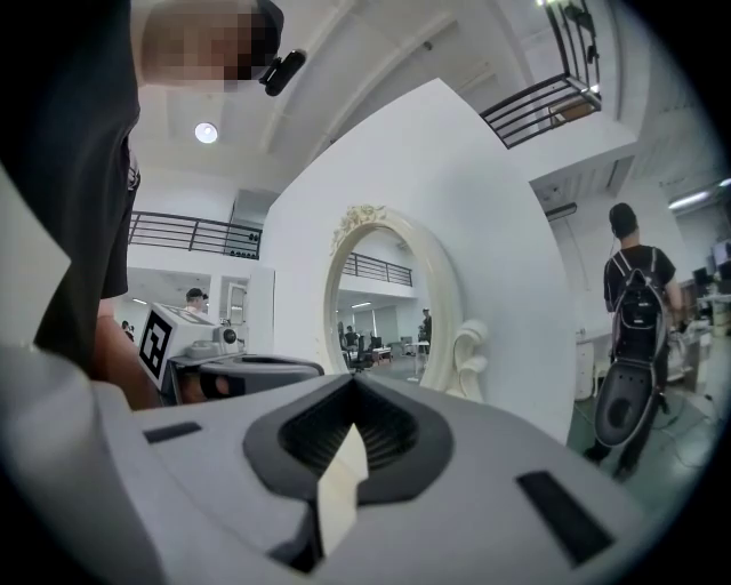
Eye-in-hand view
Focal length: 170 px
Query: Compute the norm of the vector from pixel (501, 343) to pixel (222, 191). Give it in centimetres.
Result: approximately 571.6 centimeters
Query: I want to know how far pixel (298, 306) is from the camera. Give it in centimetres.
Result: approximately 105.6 centimeters
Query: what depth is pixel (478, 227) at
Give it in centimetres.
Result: approximately 30.9 centimeters
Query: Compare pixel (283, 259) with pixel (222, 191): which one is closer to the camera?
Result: pixel (283, 259)
